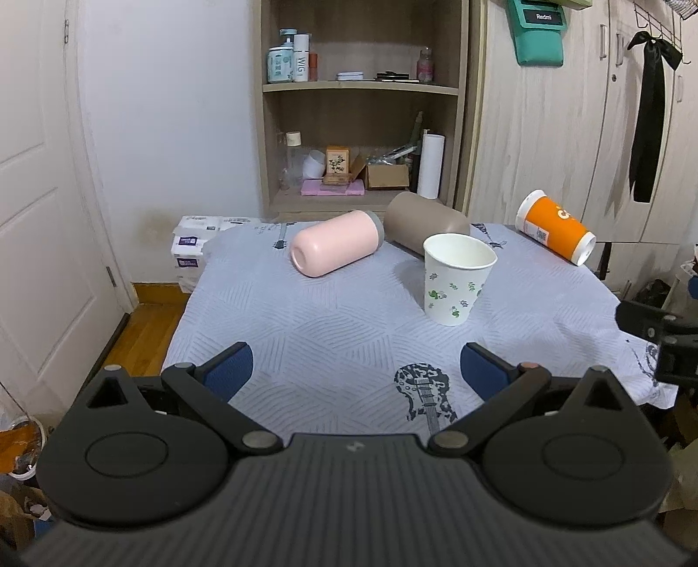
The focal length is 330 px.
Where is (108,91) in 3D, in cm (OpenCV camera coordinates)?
(-93.4, -68.3, 84.4)

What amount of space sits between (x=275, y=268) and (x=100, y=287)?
1198 mm

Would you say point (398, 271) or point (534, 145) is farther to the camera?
point (534, 145)

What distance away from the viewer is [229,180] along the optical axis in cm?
110.7

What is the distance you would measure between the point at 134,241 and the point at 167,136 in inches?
20.14

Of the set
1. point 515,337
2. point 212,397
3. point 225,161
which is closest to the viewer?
point 212,397

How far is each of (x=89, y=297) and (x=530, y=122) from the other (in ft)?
5.327

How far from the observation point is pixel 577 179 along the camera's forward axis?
2.300 feet

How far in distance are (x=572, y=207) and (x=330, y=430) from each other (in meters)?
0.868

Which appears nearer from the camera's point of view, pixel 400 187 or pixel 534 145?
pixel 534 145

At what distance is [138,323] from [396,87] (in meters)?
1.444

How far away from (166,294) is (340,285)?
4.343 ft

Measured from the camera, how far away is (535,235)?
0.493m

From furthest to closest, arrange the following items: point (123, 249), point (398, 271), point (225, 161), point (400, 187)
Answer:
point (123, 249)
point (225, 161)
point (400, 187)
point (398, 271)

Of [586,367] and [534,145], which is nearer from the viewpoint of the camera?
[586,367]

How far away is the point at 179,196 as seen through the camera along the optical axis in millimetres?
1124

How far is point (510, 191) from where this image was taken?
0.728 meters

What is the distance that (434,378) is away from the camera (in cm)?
27.3

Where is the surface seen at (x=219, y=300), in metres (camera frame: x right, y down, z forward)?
(-0.154, 0.036, 0.356)

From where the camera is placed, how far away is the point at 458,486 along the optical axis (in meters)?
0.046

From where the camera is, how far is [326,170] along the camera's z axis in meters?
0.958

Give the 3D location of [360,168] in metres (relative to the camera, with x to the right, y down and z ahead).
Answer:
(0.023, -0.296, 0.921)

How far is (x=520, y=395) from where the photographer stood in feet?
0.239
